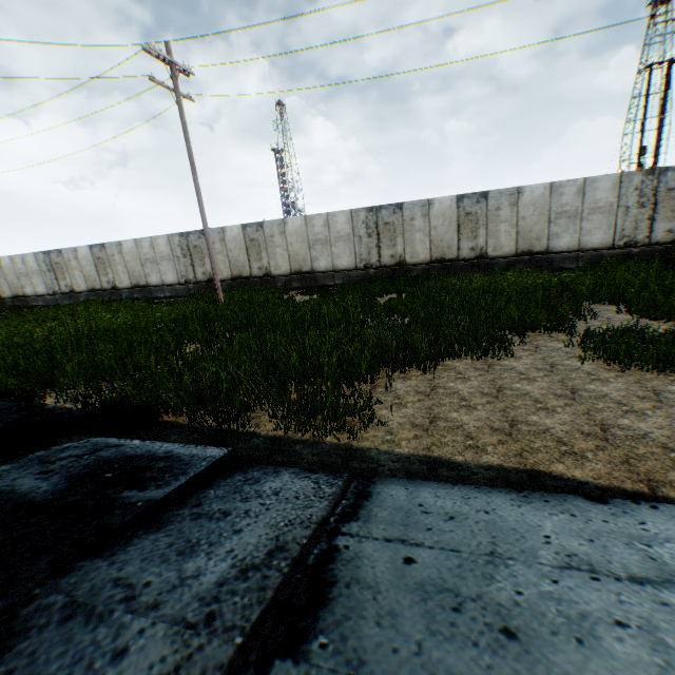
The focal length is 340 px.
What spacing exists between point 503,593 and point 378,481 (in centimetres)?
170

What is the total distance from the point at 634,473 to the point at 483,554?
2.22 meters

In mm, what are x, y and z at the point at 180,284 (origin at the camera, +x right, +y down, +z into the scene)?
(-9499, -3230, 20469)

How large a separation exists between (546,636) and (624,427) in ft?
11.3

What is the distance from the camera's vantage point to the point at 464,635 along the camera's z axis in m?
1.72

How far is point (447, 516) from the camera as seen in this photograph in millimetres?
2871

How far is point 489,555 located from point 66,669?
2497 millimetres

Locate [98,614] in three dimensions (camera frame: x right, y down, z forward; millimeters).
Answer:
(-1359, 1575, 1920)

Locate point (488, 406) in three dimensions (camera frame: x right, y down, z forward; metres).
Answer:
(2.19, 1.00, 4.89)

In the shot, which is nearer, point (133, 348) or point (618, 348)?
point (618, 348)

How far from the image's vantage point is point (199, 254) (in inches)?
768

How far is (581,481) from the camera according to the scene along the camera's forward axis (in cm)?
336

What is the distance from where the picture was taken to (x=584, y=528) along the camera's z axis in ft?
8.66

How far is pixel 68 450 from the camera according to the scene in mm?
4414

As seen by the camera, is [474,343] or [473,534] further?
[474,343]

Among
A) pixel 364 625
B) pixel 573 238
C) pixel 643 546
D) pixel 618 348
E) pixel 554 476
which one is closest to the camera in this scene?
pixel 364 625

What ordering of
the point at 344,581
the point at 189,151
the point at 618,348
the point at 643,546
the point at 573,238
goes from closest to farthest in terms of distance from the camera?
the point at 344,581 → the point at 643,546 → the point at 618,348 → the point at 189,151 → the point at 573,238

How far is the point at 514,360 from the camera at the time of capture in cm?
638

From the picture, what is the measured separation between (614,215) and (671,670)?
55.9 feet

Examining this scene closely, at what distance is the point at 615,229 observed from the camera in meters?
14.0

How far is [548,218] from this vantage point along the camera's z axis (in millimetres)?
14461

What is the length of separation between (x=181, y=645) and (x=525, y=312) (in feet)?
28.2

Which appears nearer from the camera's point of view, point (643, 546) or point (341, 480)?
point (643, 546)
